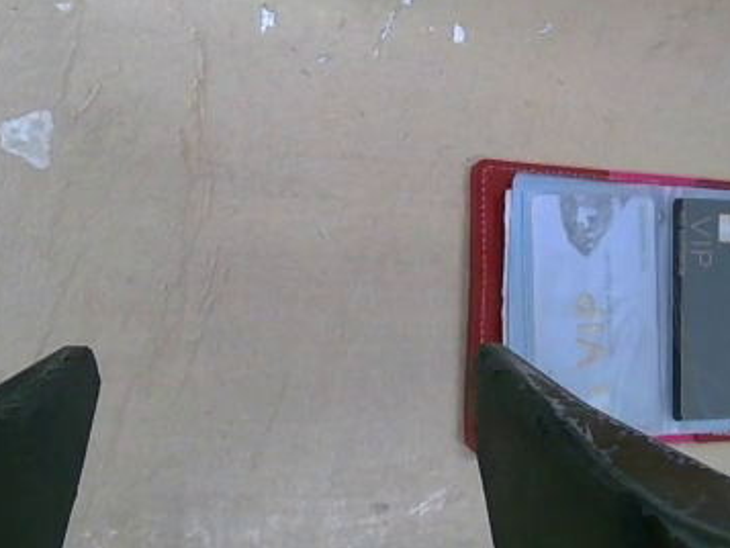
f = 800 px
Starting at the thin card at x=594, y=242 in the picture, which horizontal direction leads away from the dark card at x=726, y=238, left or right?
left
Relative to the dark card at x=726, y=238, is a leftward gripper move in the camera view a move toward or away from it?
away from
Would the horizontal pixel coordinate of the centre be larger than that of the thin card at x=594, y=242?
no
